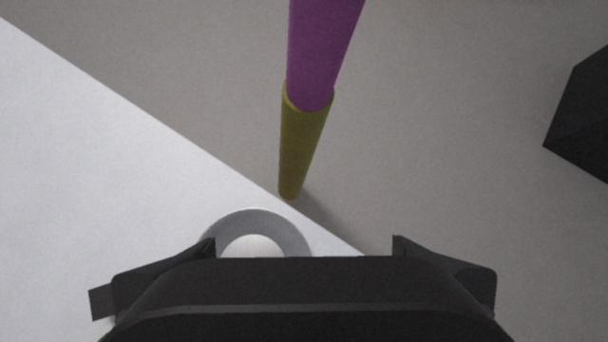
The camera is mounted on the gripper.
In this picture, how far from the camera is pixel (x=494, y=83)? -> 1.44 m.
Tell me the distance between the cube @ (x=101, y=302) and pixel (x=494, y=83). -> 1.67 m.
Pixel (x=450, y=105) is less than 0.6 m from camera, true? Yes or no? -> No.
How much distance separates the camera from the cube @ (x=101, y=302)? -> 0.38 m.
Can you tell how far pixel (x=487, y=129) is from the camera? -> 1.36 m.
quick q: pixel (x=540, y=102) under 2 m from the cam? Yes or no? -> Yes.
